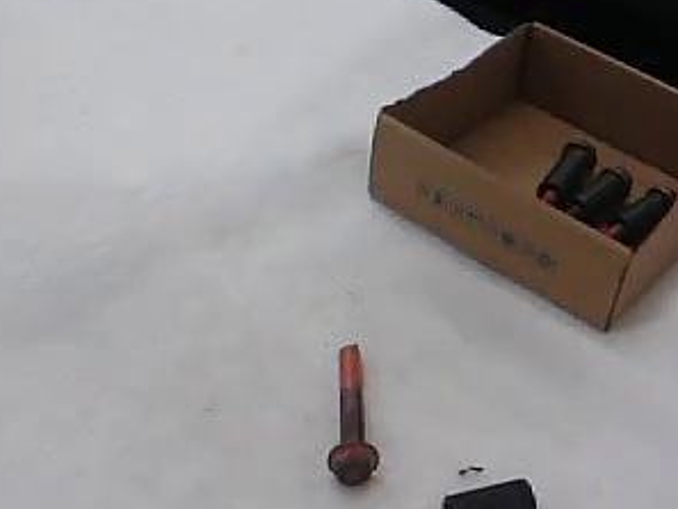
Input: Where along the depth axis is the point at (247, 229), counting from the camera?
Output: 57.7 cm
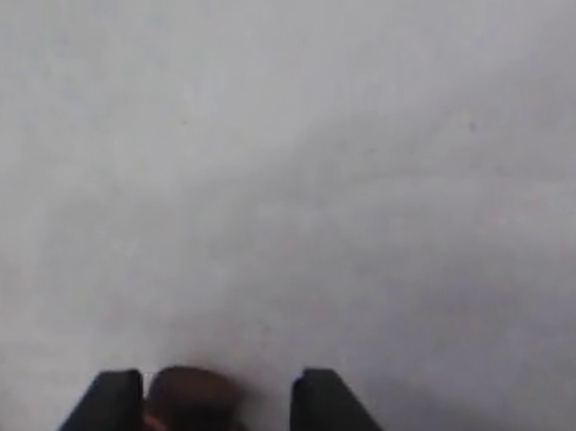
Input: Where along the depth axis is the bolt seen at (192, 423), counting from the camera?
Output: 13.0 cm
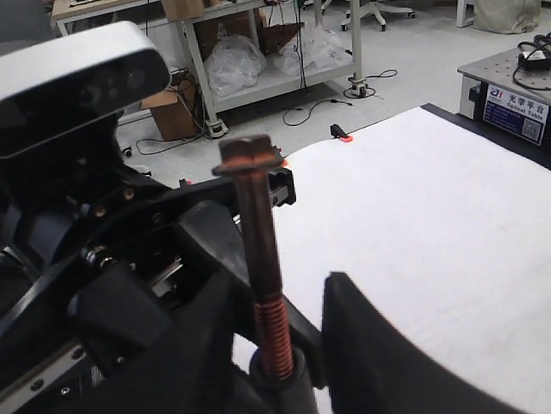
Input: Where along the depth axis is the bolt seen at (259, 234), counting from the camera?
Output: 10.3 cm
